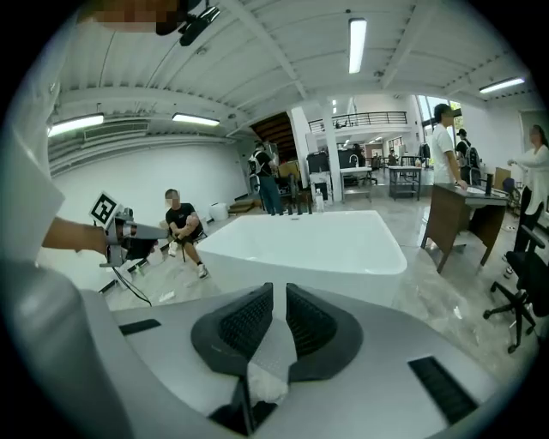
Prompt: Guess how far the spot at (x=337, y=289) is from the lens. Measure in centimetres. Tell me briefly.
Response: From where the picture was taken, the spot at (x=337, y=289) is about 54.5 cm away.

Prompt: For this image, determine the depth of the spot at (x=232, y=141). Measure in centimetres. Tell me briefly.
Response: The depth of the spot at (x=232, y=141) is 406.3 cm.

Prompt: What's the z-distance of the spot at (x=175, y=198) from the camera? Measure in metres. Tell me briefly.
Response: From where the picture was taken, the spot at (x=175, y=198) is about 1.550 m away.

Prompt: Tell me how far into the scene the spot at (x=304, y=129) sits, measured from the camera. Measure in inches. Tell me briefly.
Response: From the lens, the spot at (x=304, y=129) is about 156.4 in away.

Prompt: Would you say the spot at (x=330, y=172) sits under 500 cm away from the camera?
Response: Yes.

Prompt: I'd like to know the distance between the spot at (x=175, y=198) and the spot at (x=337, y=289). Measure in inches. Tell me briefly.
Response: From the spot at (x=175, y=198) to the spot at (x=337, y=289) it is 82.6 in.

